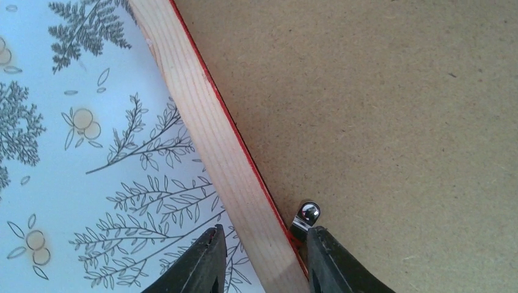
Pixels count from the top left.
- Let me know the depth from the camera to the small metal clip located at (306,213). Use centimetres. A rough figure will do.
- In camera coordinates, the small metal clip located at (306,213) has a depth of 10 cm.
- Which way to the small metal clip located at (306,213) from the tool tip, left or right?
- To center on the small metal clip located at (306,213), the arm must translate right.
